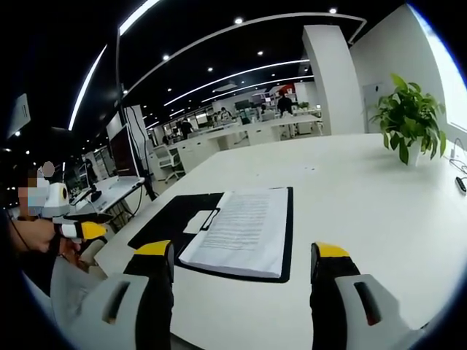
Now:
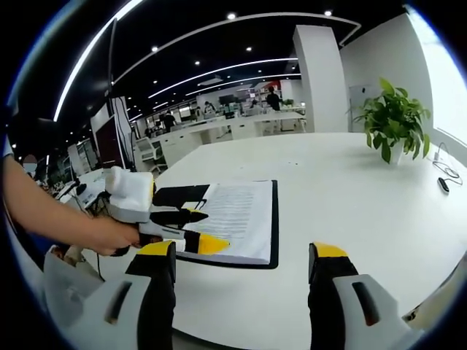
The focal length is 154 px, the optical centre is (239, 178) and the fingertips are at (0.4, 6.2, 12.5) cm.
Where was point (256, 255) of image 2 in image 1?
[267, 268]
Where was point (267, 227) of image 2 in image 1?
[280, 238]
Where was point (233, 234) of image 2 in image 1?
[245, 245]
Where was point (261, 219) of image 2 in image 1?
[274, 230]
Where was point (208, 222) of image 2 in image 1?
[220, 233]
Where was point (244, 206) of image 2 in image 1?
[257, 216]
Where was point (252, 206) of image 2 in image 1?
[266, 216]
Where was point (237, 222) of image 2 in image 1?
[250, 233]
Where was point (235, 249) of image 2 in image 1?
[246, 262]
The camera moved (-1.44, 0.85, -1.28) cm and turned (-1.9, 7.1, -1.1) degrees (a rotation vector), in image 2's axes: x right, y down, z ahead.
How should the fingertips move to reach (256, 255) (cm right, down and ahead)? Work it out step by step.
Match in image 1: (267, 268)
Lens distortion: too large to triangulate
Estimated depth ≈ 25.2 cm
Right of the camera ≈ 3.1 cm
Down from the camera ≈ 13.8 cm
From the fingertips = (right, down, depth) - fingertips = (3.1, 13.8, 25.2) - (0.4, 6.2, 12.5) = (2.7, 7.6, 12.7) cm
Is that point where the fingertips would close? no
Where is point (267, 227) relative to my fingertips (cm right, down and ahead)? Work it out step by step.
Match in image 1: (280, 238)
Lens distortion: small
Without the rotation = (280, 238) rotated by (1.9, -7.1, 1.1) degrees = (259, 231)
Disparity in x = 259 - 267 = -8 px, too small to triangulate
Estimated depth ≈ 31.2 cm
Right of the camera ≈ 5.9 cm
Down from the camera ≈ 10.5 cm
From the fingertips = (right, down, depth) - fingertips = (5.9, 10.5, 31.2) - (0.4, 6.2, 12.5) = (5.5, 4.3, 18.7) cm
Is that point where the fingertips would close? no
